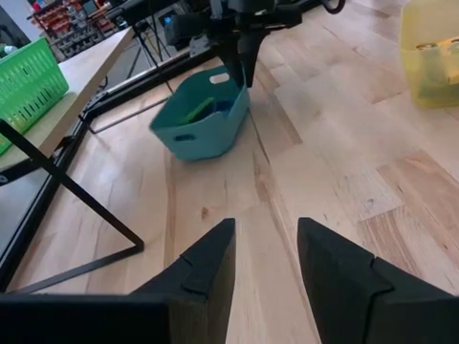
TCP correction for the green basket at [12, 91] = 0.220 metres left and 0.032 metres up
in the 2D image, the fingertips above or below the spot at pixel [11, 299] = above
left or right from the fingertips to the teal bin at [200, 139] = left
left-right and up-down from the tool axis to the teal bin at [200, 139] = 0.059 metres left and 0.032 metres down
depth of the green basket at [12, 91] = 0.283 metres
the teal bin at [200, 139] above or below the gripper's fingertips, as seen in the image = above
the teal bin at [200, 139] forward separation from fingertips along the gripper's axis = 0.268 metres
